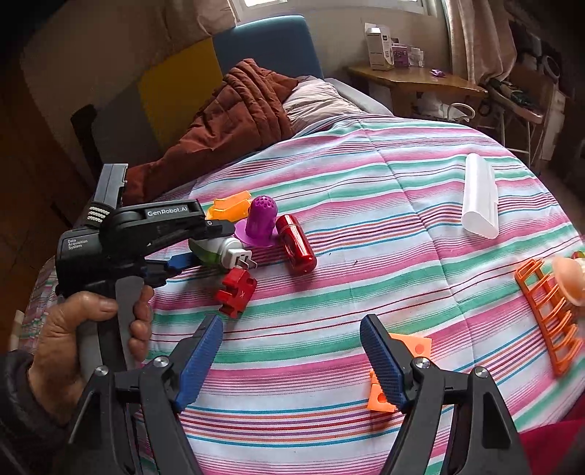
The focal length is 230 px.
Question: Ignore everything else; how wide is the red capsule in metres?
Answer: 0.025

Question: Pick the nearer of the brown quilt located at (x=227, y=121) and the white tube case.
Answer: white tube case

